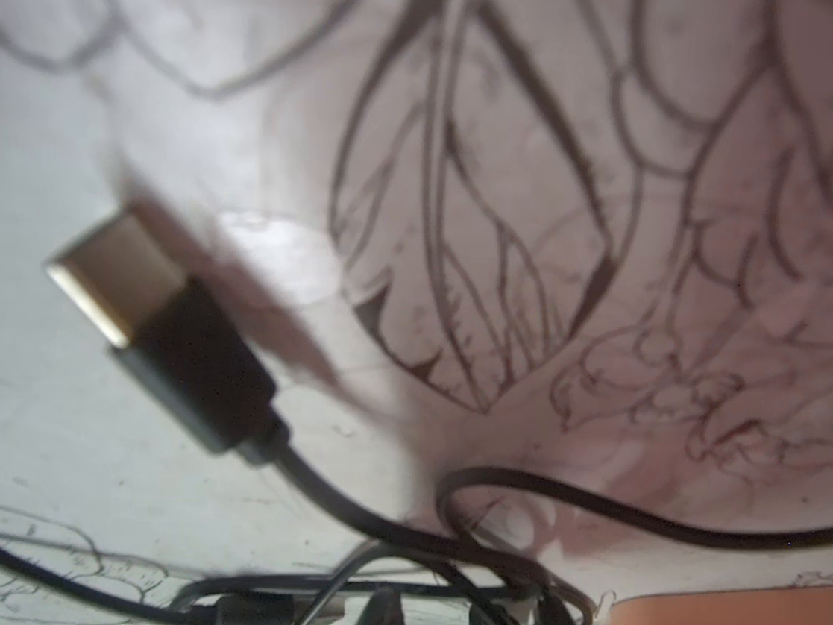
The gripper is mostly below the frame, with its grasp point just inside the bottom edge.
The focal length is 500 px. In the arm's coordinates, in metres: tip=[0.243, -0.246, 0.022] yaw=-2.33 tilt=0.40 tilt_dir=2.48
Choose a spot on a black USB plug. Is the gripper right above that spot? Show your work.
Black USB plug: at (177, 344)
Spot straight below the gripper: (468, 566)
Offset right in the image ≈ -0.029 m
Offset up in the image ≈ 0.067 m
Image right, in the arm's axes = (cos(yaw), sin(yaw)) = (cos(-2.33), sin(-2.33)) = (-0.688, -0.725)
Image up, in the arm's axes = (-sin(yaw), cos(yaw)) = (0.725, -0.688)
Move = offset right × image right + offset up × image up = -0.029 × (-0.688, -0.725) + 0.067 × (0.725, -0.688) = (0.069, -0.025) m
Target = tip + move = (0.243, -0.246) + (0.069, -0.025) = (0.312, -0.271) m
Length of the move = √(0.069² + (-0.025)²) = 0.073 m
Lined up (within 0.02 m)? 0.073 ≥ 0.02, so no
